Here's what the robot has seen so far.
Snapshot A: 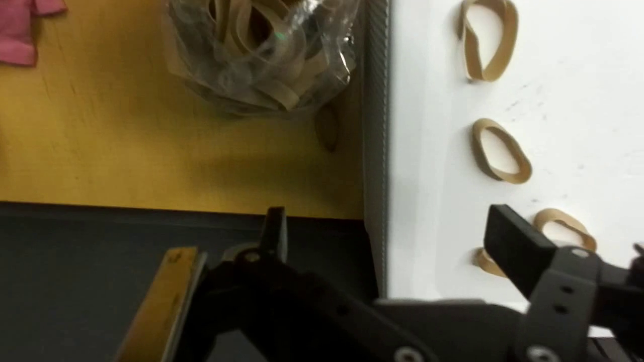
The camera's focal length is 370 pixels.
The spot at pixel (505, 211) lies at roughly 0.149 meters from the camera.
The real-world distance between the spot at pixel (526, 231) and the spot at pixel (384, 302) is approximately 0.069 meters.
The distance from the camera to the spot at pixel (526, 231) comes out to 0.133 meters.
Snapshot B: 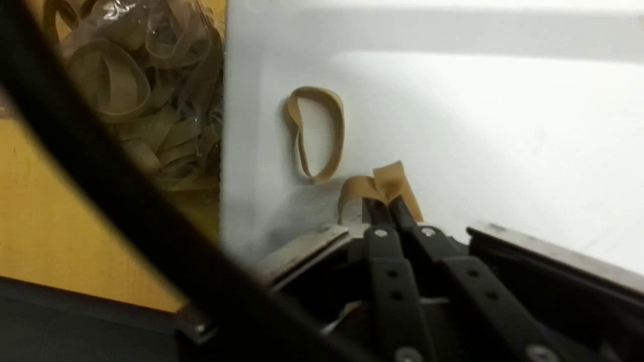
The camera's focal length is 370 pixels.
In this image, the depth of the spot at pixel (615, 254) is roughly 0.184 meters.
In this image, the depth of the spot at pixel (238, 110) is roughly 0.201 meters.
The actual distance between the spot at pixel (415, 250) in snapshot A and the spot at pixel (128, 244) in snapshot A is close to 0.402 meters.
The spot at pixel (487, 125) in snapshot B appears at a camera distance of 0.183 meters.
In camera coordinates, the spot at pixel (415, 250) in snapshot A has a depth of 0.301 meters.
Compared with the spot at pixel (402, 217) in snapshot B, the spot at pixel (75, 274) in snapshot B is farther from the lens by 0.298 meters.
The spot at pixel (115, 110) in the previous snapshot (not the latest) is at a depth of 0.424 meters.
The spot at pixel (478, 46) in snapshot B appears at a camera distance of 0.176 meters.
